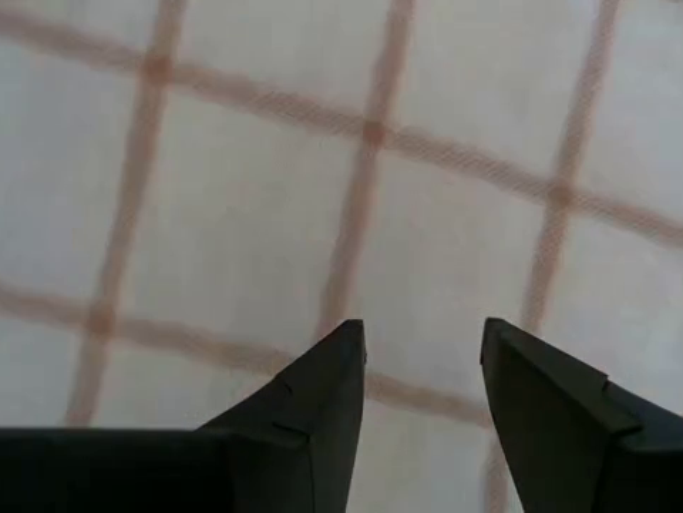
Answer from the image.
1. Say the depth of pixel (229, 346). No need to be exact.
Maybe 15 cm.
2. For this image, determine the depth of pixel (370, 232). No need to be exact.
15 cm from the camera.
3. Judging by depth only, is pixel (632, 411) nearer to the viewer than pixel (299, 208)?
Yes.
